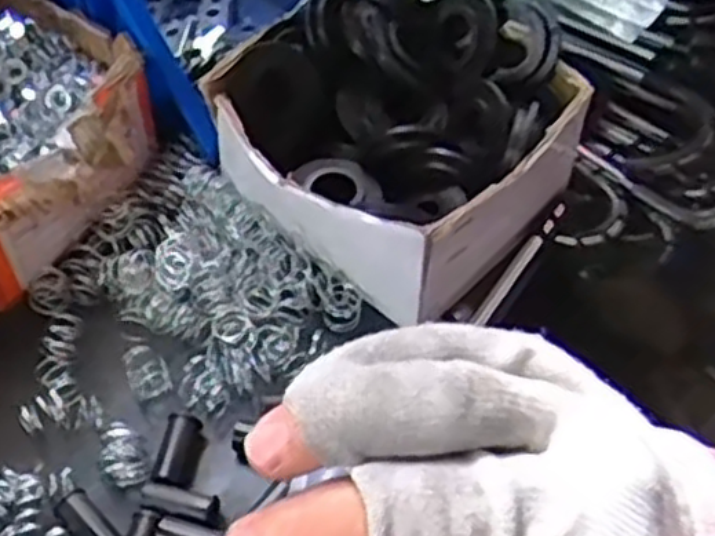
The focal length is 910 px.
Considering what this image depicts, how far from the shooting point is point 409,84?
44.9 cm

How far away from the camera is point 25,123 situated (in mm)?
466

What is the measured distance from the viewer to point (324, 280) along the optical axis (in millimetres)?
437

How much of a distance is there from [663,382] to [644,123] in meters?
0.238

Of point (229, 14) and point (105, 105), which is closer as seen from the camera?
point (105, 105)

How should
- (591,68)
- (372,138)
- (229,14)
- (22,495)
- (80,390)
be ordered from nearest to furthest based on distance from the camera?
(22,495) < (80,390) < (372,138) < (591,68) < (229,14)

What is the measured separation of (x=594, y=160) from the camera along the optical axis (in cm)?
50.6

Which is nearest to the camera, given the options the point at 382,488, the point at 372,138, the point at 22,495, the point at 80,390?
the point at 382,488

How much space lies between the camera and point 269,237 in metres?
0.449

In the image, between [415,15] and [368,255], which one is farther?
[415,15]

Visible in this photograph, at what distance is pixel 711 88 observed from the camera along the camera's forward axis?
19.25 inches

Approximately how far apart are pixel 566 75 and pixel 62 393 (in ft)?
0.919

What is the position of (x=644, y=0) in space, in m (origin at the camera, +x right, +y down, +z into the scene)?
(0.127, -0.119, 0.437)

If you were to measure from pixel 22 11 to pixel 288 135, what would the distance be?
0.549 ft

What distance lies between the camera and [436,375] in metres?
0.196

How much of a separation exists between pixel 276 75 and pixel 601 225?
179 millimetres

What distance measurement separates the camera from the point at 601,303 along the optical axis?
2.193ft

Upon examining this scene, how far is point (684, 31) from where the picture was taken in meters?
0.489

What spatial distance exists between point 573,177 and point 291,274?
161 mm

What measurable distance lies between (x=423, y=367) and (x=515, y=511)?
0.036 metres

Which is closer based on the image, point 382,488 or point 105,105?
point 382,488

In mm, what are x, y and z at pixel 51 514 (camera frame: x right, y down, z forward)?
(-131, 106, 374)

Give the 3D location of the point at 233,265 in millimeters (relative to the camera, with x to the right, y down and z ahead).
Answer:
(-61, -1, 441)
